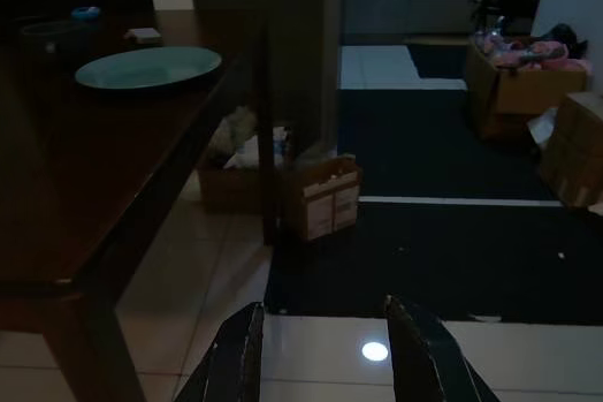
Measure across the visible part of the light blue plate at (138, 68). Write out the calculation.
Actual size ≈ 21.5 cm
Endpoints: (75, 77), (221, 58)
Apparent size = √((221 - 75)² + (77 - 58)²) = 147 px
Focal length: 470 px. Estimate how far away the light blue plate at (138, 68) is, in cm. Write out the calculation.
Depth = focal length · actual size / apparent size = 470 · 21.5 / 147 = 68.7 cm
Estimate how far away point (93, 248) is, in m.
0.361
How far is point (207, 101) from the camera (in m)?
0.627
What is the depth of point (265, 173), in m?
1.332
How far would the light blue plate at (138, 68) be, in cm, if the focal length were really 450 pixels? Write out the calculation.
Depth = focal length · actual size / apparent size = 450 · 21.5 / 147 = 65.8 cm
